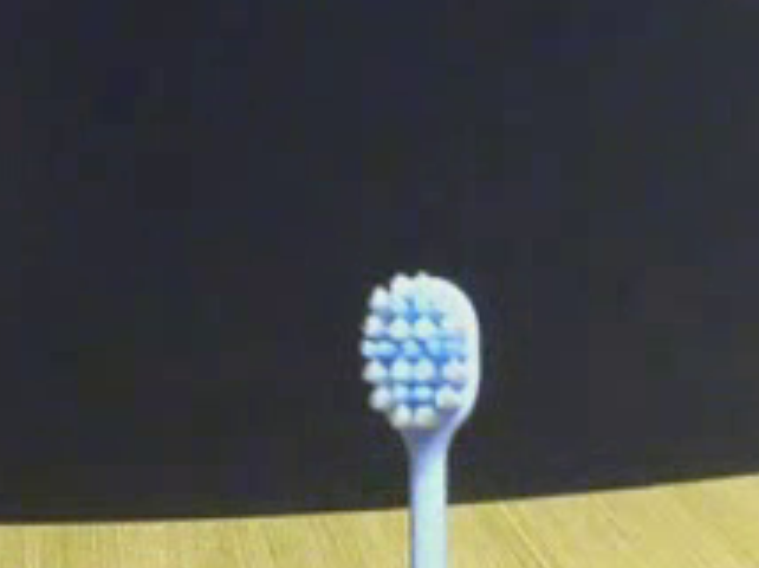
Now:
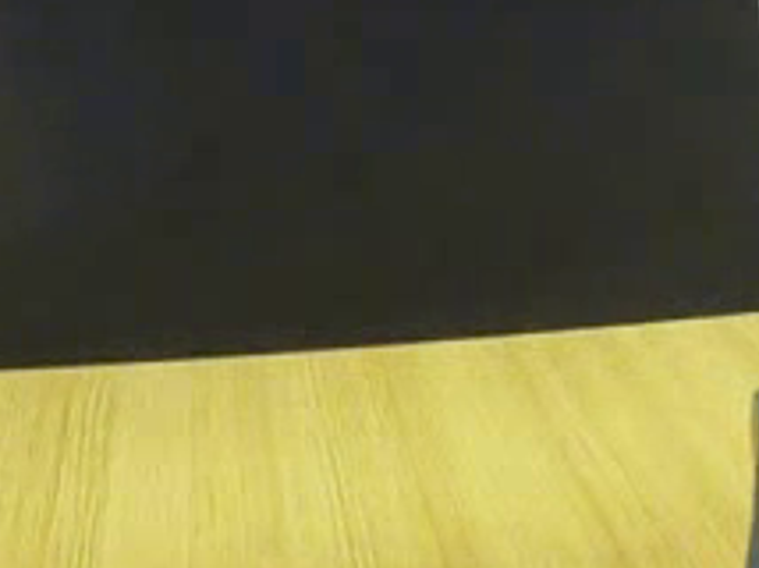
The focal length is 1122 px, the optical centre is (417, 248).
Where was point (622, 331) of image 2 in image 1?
[363, 521]
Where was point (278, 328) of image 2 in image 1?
out of view
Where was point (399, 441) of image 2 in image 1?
out of view
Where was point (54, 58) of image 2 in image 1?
out of view
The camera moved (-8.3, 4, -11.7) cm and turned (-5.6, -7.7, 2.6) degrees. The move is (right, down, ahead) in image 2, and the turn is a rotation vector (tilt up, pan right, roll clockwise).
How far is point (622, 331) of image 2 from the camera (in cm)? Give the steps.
In image 1: (363, 521)
Lens distortion: too large to triangulate
Depth by eye ≈ 70.5 cm
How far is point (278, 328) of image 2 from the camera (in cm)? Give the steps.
In image 1: out of view, so can't triangulate
Depth by eye ≈ 66.5 cm
